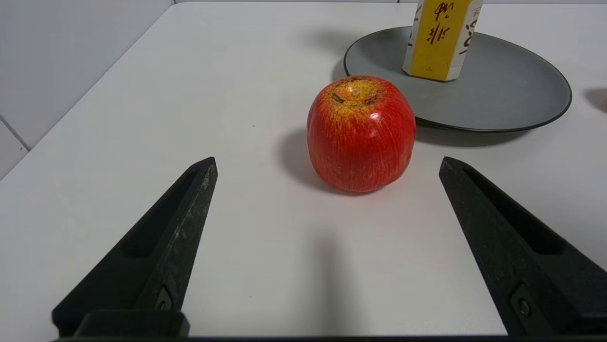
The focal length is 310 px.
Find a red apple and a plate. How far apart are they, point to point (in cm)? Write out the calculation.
Red apple: at (362, 134), depth ≈ 18.7 cm
Plate: at (502, 95), depth ≈ 31.1 cm
Offset across the image ≈ 17.9 cm
Depth offset = 31.1 - 18.7 = 12.4 cm
Straight-line distance = √(offset across the image² + depth offset²) = √(17.9² + 12.4²) = 21.8 cm
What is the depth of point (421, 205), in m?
0.22
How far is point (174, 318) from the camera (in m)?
0.06
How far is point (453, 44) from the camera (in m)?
0.30
